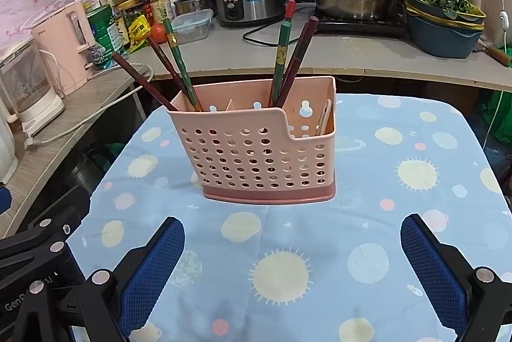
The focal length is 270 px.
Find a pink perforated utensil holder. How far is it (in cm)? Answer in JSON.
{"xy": [249, 153], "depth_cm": 29.9}
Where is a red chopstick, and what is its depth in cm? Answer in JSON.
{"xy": [117, 57], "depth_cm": 21.5}
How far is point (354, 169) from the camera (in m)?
0.382
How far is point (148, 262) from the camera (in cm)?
7.4
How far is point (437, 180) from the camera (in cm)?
35.2
